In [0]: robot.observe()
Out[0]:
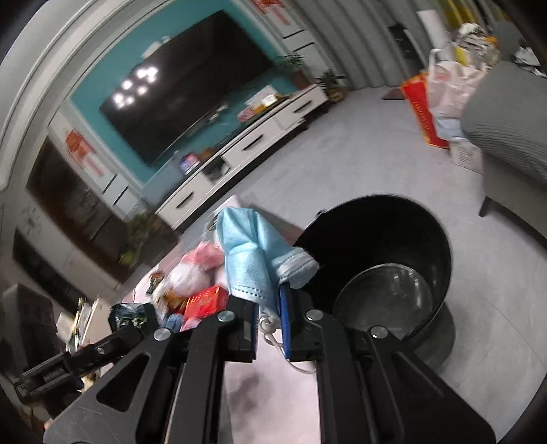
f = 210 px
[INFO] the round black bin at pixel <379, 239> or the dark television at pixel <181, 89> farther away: dark television
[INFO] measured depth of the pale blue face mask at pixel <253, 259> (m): 0.105
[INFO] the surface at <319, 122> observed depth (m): 1.899
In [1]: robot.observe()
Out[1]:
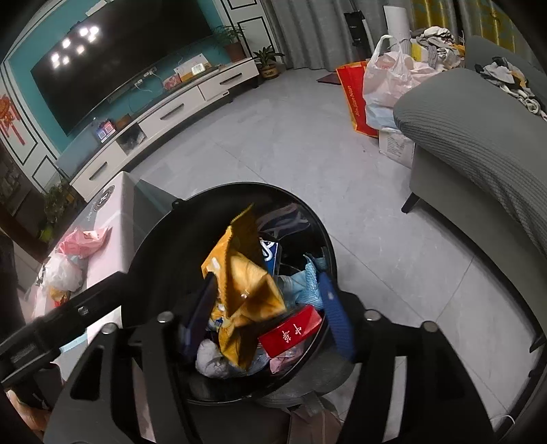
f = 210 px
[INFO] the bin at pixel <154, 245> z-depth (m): 0.233
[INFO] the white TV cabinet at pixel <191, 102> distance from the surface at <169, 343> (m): 1.957
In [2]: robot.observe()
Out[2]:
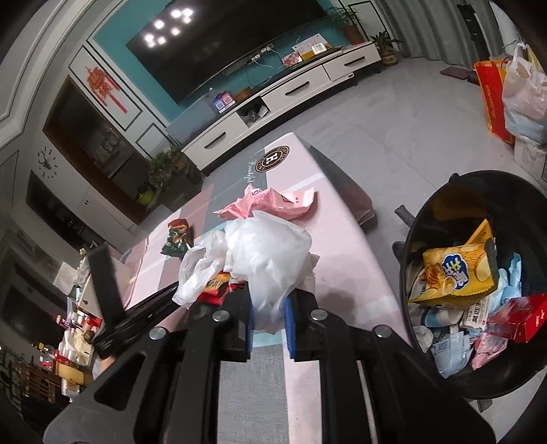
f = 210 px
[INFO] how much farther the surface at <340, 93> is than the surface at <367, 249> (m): 1.348
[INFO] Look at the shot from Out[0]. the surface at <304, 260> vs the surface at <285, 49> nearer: surface at <304, 260>
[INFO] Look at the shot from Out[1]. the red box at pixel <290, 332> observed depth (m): 0.158
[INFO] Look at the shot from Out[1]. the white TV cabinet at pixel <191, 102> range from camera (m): 1.544
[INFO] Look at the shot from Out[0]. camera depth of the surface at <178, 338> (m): 0.070
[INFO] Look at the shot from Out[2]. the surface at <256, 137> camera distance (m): 1.792
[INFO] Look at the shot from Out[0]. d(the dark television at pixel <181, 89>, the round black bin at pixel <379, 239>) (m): 2.152
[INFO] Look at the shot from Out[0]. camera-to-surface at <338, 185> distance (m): 1.073
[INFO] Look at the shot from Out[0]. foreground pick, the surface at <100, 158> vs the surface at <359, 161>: surface at <359, 161>
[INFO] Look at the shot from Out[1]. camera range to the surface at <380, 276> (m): 0.526
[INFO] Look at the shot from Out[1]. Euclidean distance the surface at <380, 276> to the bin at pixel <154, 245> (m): 0.556
